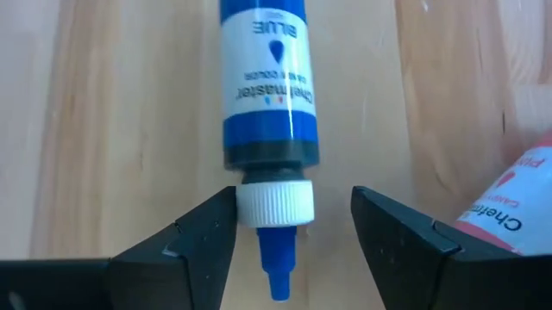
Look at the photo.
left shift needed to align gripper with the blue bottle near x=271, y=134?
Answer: yes
